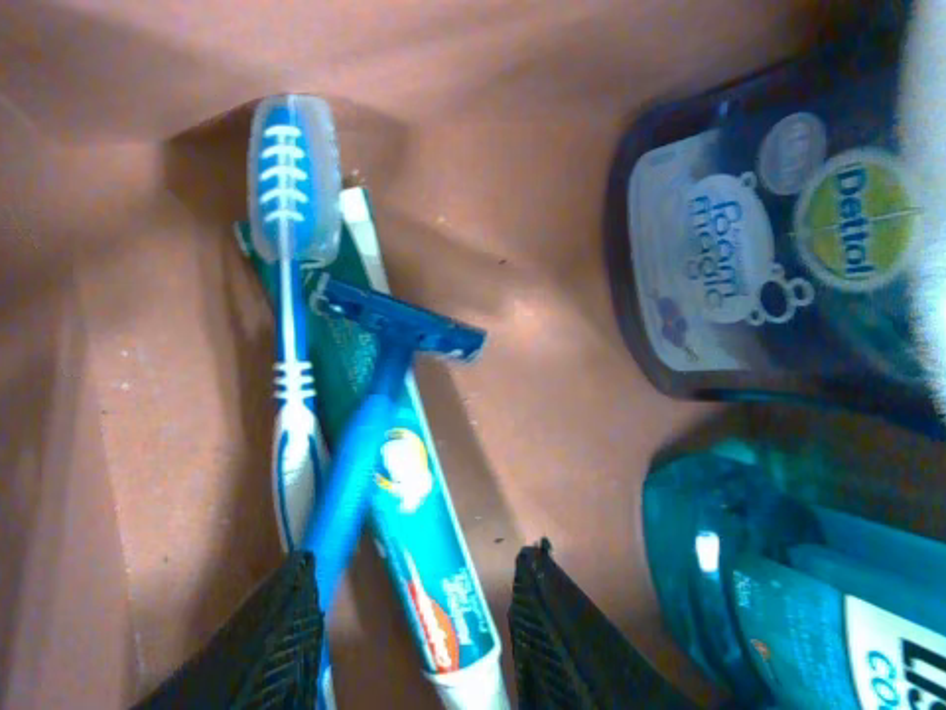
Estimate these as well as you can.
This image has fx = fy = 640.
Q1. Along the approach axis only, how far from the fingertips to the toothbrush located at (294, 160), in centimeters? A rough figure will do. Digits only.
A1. 7

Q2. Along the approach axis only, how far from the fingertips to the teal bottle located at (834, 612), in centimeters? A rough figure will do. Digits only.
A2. 2

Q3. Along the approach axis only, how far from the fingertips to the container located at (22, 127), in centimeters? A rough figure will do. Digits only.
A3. 6

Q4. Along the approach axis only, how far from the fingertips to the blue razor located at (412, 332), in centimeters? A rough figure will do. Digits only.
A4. 7

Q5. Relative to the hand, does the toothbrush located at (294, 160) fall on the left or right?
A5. left

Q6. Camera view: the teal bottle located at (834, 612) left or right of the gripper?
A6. right

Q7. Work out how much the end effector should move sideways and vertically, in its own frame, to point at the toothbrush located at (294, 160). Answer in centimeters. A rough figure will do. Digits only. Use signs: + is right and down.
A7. (-3, -5)

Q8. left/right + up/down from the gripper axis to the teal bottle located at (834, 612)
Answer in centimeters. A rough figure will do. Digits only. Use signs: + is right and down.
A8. (8, 3)

